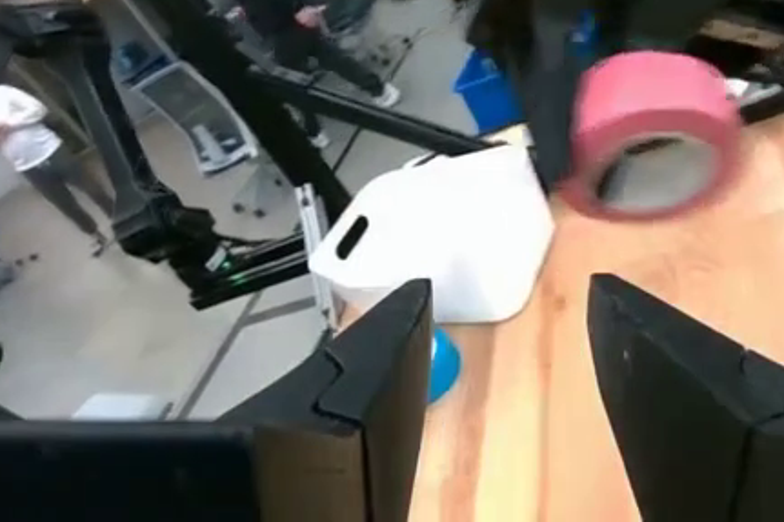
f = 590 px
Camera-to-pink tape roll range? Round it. The camera is 18 cm from the pink tape roll.
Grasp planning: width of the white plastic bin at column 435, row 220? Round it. roughly 22 cm
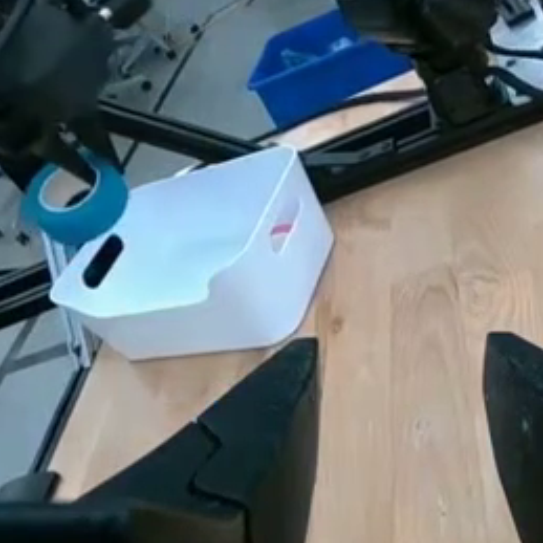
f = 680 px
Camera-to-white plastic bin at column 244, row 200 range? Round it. The camera is 55 cm from the white plastic bin at column 244, row 200.
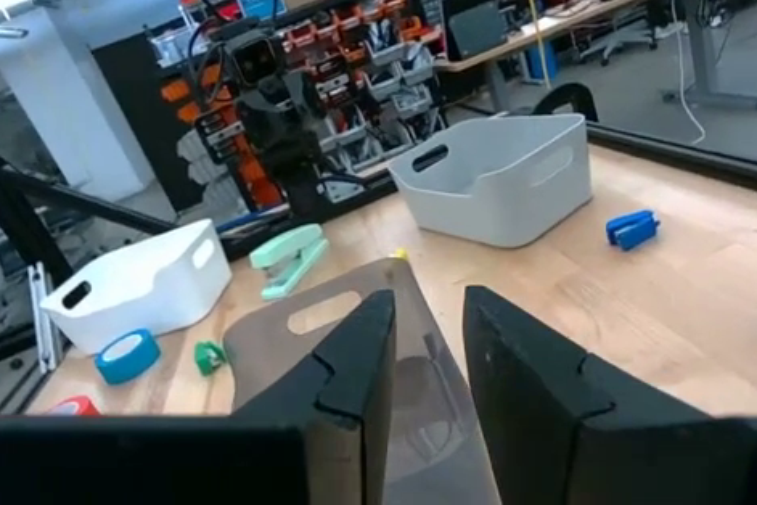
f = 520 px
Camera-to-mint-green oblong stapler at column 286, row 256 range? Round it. The camera is 60 cm from the mint-green oblong stapler at column 286, row 256.
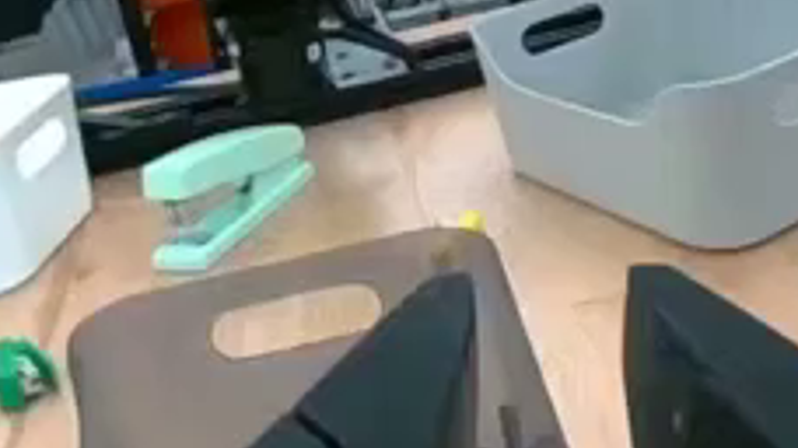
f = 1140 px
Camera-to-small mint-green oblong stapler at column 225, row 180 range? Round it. The camera is 60 cm from the small mint-green oblong stapler at column 225, row 180.
